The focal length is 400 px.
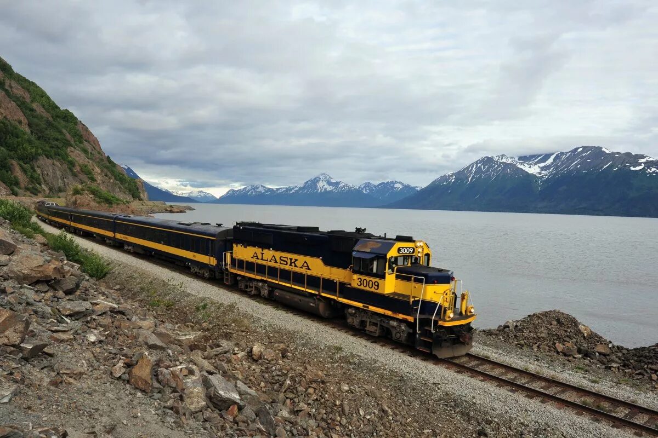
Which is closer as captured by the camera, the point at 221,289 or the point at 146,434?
the point at 146,434

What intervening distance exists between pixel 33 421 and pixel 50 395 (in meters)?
0.95

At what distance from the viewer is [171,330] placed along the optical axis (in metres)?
14.8

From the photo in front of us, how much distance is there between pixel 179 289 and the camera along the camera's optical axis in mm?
22891

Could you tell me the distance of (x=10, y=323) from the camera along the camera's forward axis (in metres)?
7.95

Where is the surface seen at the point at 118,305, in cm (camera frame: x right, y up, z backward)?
(-765, -313, -1462)

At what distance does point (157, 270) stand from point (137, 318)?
16199 mm

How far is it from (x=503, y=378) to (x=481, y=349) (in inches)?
142

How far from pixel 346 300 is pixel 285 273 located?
4513 millimetres

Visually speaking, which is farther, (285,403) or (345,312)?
(345,312)

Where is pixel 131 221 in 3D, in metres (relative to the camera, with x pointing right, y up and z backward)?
(-17.29, -0.22, -35.34)

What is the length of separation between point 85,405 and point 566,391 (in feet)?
44.8

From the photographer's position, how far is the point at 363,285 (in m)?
16.2

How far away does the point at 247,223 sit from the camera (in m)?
24.1

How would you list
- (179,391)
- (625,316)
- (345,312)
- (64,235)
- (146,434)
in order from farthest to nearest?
(625,316), (64,235), (345,312), (179,391), (146,434)

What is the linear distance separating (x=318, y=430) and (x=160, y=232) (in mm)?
24789

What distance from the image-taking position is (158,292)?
75.2 ft

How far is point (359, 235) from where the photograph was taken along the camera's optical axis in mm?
17250

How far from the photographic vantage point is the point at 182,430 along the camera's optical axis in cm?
754

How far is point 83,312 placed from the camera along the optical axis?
11.2 meters

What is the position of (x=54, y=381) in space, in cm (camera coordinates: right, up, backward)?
(-509, -301, -746)

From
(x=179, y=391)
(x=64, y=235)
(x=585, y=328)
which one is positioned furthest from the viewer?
(x=64, y=235)

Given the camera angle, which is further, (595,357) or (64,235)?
(64,235)
